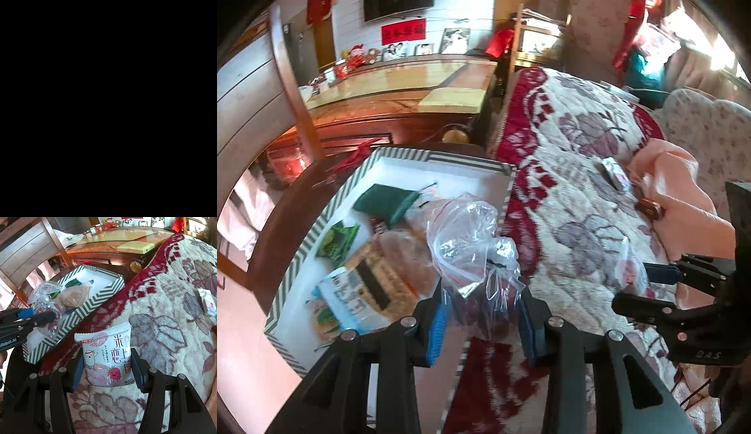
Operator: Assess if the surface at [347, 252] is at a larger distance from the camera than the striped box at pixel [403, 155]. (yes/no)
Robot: no
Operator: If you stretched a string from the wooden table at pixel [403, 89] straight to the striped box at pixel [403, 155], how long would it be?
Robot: approx. 44.4 cm
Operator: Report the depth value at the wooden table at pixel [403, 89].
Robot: approx. 53.0 cm
